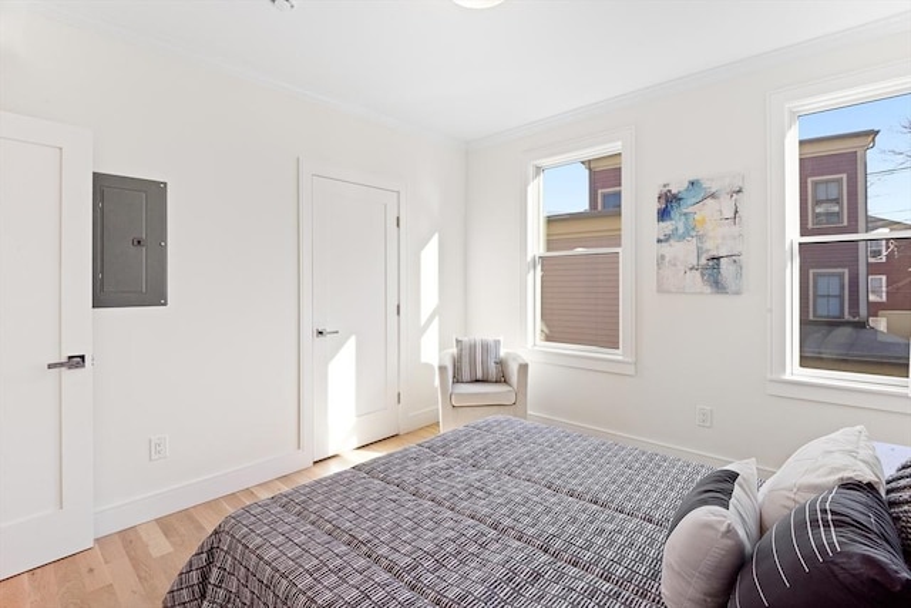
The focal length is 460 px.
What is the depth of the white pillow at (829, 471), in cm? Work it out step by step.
Opposite edges: (757, 495), (878, 457)
Real size: about 30.6 cm
Size in the image = sqrt((878 - 757)^2 + (495 - 457)^2) = 127 px
Distance from the camera = focal length * real size / size in the image = 460 * 30.6 / 127 = 110.8 cm
